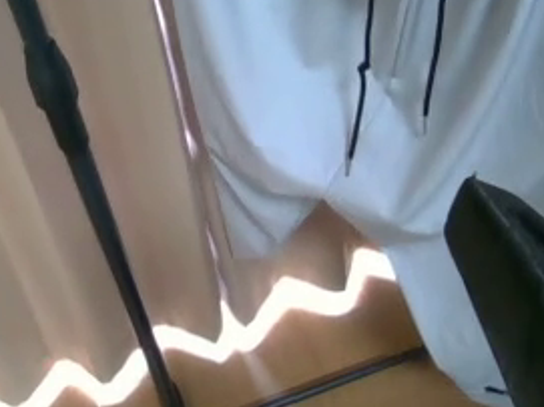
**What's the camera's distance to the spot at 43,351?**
~1035 millimeters

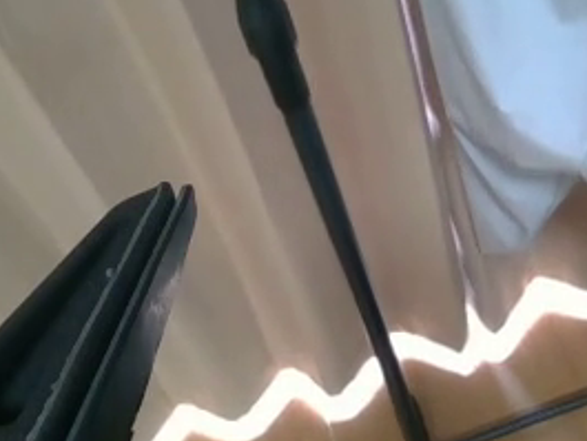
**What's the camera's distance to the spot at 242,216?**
~876 millimeters

